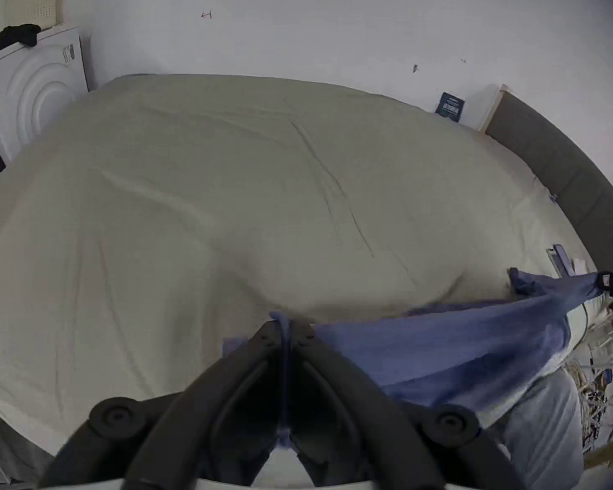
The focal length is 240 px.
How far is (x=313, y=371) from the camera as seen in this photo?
0.08m

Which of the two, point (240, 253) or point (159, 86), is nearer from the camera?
point (240, 253)

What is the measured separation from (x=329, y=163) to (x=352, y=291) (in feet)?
0.84

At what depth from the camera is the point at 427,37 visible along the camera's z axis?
2.366 ft

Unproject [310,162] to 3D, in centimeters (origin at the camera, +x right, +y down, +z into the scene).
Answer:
(0.8, -15.1, 41.4)

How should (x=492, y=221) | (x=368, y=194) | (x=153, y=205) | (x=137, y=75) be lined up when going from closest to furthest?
1. (x=153, y=205)
2. (x=368, y=194)
3. (x=492, y=221)
4. (x=137, y=75)

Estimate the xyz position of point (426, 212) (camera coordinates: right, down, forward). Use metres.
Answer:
(0.225, -0.057, 0.403)

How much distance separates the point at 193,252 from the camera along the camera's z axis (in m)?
0.26

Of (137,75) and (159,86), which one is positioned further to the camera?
(137,75)

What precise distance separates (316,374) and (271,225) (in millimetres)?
250

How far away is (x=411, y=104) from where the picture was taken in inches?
39.20

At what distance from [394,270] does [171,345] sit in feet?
0.92

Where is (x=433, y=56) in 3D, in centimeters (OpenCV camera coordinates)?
(64.7, -89.6, 79.8)

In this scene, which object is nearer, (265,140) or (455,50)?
(265,140)

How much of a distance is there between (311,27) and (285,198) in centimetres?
89.9

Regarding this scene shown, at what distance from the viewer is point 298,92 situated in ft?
2.31

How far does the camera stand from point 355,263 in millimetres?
301

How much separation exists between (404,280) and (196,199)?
1.019 feet

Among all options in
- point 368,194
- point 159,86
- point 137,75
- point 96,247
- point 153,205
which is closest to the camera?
point 96,247

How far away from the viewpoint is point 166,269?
0.784 feet

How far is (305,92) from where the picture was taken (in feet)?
2.35

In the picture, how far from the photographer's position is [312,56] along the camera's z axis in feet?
2.63

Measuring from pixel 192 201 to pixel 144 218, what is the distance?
0.242 feet
